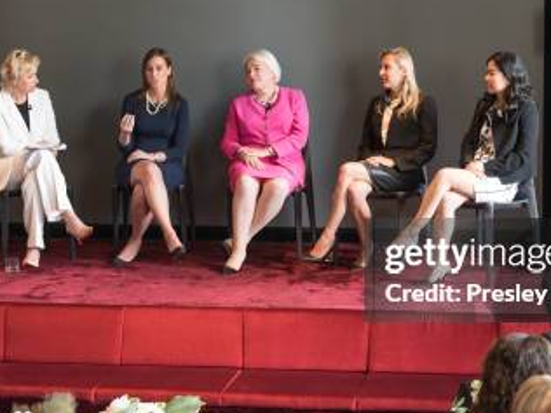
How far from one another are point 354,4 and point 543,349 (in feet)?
13.2

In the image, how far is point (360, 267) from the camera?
232 inches

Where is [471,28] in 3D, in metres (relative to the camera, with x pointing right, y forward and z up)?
(1.08, 6.61, 0.98)

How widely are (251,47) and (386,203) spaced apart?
1171 mm

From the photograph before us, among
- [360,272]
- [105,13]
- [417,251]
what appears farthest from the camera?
[105,13]

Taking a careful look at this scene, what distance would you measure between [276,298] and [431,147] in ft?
4.05

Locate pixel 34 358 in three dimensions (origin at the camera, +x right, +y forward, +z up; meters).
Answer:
(-1.02, 5.12, -0.64)

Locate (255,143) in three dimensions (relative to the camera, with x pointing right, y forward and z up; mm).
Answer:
(-102, 6140, 320)

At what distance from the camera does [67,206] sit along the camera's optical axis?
19.9 feet

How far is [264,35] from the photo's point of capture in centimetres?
678

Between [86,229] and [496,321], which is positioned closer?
[496,321]

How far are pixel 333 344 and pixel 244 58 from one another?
2290 mm

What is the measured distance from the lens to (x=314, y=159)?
6.82 m

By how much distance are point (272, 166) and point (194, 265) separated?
63 centimetres

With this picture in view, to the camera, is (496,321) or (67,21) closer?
(496,321)

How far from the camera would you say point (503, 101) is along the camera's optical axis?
5513 mm

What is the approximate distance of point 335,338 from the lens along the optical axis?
16.2 ft

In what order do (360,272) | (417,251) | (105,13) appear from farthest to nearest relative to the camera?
(105,13)
(360,272)
(417,251)

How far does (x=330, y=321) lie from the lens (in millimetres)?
4954

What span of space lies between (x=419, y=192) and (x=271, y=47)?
1.41 meters

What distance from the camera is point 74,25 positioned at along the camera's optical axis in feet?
22.8

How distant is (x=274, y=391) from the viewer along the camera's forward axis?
180 inches

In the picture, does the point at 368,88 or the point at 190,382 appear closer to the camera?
the point at 190,382
